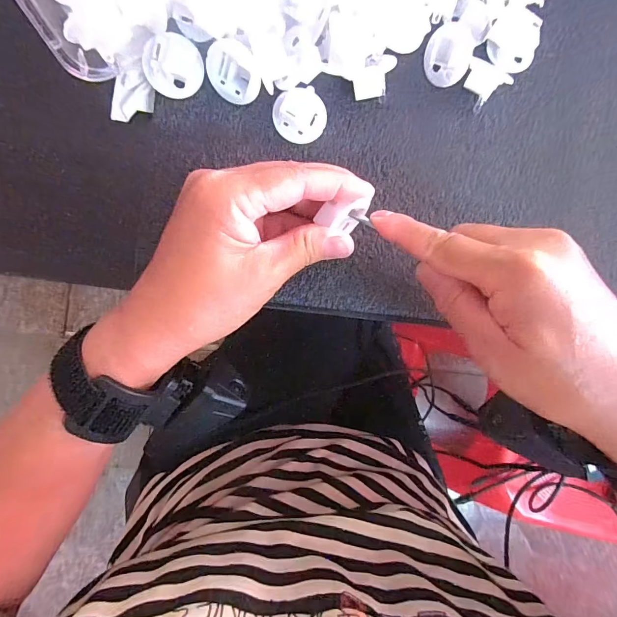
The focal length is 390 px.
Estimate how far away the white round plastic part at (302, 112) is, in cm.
24.2
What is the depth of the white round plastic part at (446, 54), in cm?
24.8
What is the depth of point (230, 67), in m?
0.23
